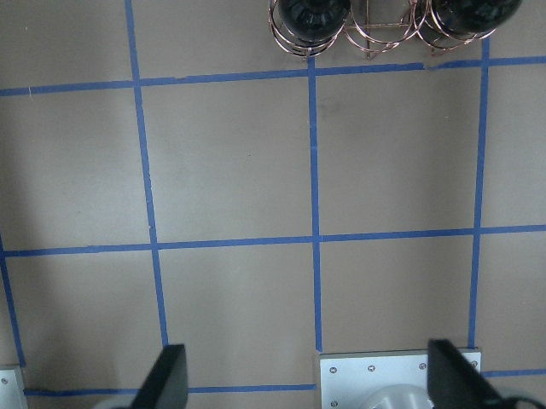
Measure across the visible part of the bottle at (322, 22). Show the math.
True size ≈ 6.0 cm
Opposite edges: (283, 22), (344, 22)
Size in the image = 344 - 283 = 61 px
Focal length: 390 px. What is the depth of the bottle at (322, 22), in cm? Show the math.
Distance = focal length * true size / size in the image = 390 * 6.0 / 61 = 38.4 cm
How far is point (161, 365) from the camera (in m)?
0.126
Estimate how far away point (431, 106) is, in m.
0.548
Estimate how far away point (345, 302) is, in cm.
60.8
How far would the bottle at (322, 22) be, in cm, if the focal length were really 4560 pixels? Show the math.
Distance = focal length * true size / size in the image = 4560 * 6.0 / 61 = 448.5 cm
